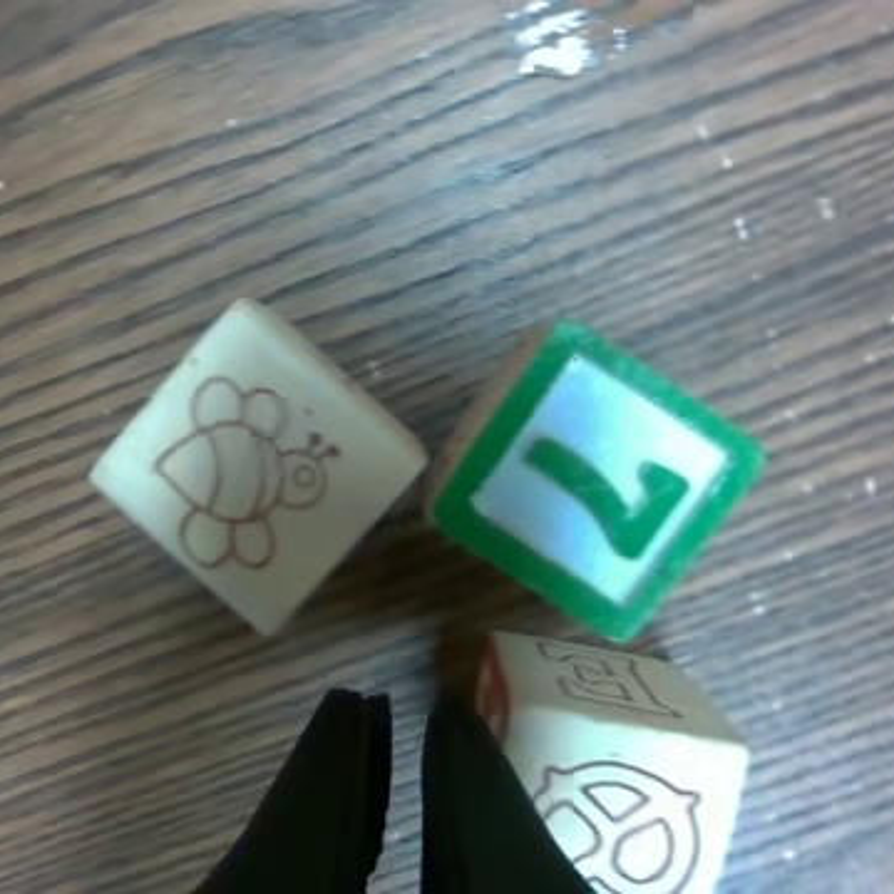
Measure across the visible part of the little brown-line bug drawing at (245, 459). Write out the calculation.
Physical span ≈ 2.1 cm
Edge pixels: (182, 539), (288, 407)
Span in pixels = √((288 − 182)² + (539 − 407)²) = 169 px
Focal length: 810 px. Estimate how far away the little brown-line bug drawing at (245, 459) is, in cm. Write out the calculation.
Distance = focal length × physical span ÷ span in pixels = 810 × 2.1 ÷ 169 = 10.1 cm
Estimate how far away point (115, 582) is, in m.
0.13
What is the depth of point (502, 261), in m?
0.12
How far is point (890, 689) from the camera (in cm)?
12.7
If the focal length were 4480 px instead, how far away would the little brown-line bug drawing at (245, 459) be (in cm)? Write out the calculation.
Distance = focal length × physical span ÷ span in pixels = 4480 × 2.1 ÷ 169 = 55.7 cm
